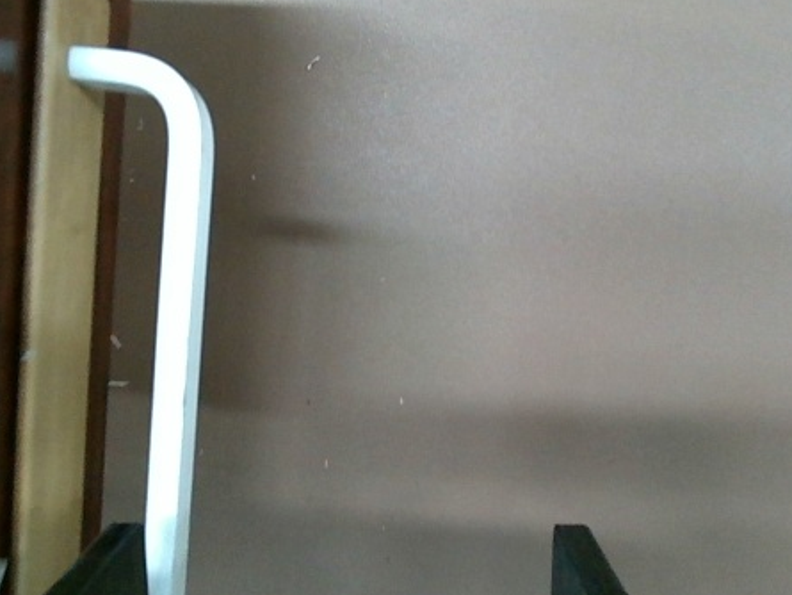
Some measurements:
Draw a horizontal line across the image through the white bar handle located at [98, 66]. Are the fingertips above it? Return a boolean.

False

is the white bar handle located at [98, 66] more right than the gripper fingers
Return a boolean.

False

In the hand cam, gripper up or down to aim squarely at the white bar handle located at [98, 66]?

Up

